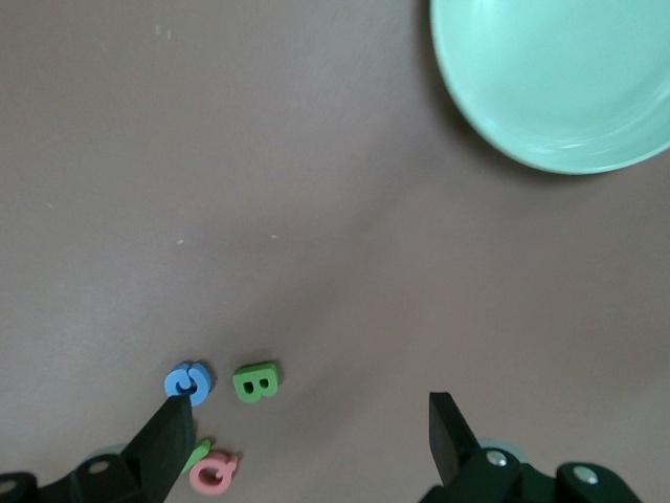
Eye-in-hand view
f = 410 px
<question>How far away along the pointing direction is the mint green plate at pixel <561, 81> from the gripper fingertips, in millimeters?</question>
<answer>116 mm</answer>
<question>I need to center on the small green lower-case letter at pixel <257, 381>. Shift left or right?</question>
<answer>left</answer>
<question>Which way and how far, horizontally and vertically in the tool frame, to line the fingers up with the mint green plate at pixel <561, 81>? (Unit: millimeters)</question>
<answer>right: 158 mm; up: 159 mm</answer>
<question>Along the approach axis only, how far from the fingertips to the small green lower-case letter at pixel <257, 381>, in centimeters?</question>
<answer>12.7 cm</answer>
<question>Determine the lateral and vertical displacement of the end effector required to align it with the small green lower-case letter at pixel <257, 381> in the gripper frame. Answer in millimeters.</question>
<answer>left: 47 mm; down: 49 mm</answer>
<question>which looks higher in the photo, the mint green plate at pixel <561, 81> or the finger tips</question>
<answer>the mint green plate at pixel <561, 81></answer>
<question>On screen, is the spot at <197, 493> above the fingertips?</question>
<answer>no</answer>
